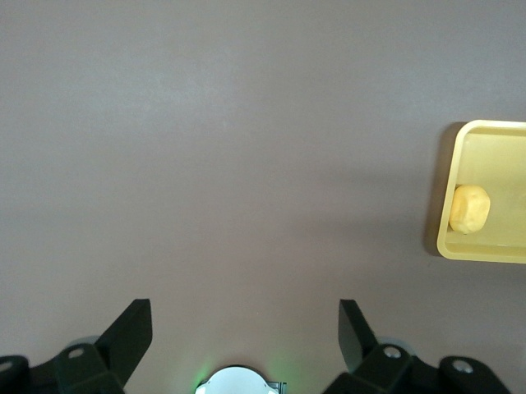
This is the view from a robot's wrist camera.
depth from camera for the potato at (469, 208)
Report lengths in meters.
0.565m.

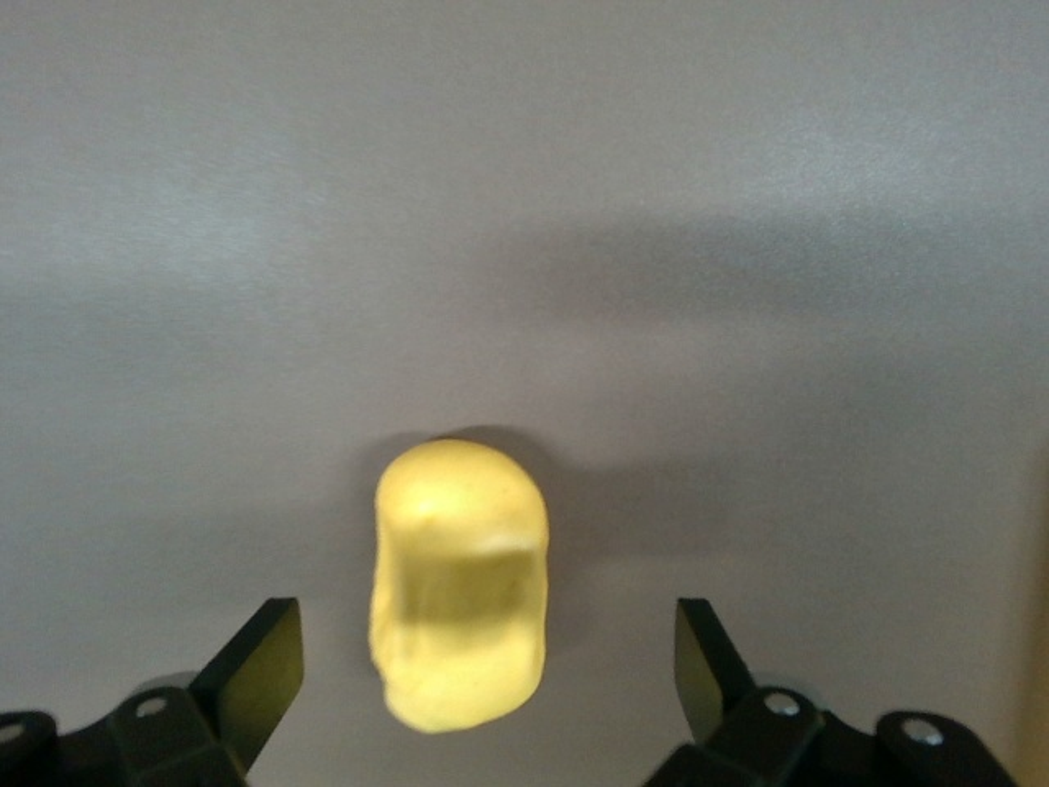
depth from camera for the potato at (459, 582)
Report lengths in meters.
0.182m.

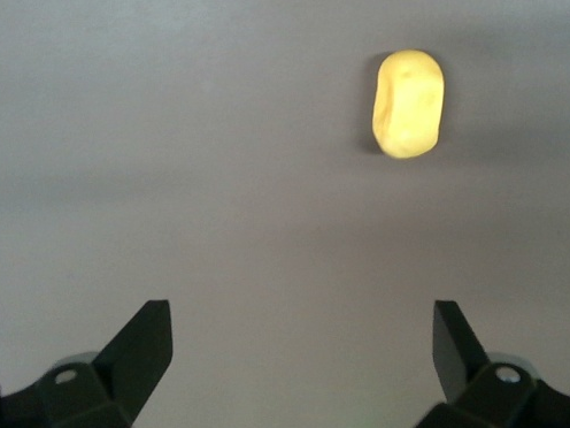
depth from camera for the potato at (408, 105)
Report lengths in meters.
0.363m.

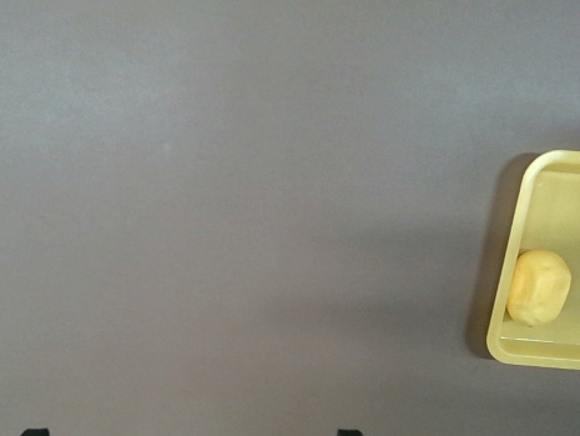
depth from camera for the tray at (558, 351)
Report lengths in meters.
0.610m.

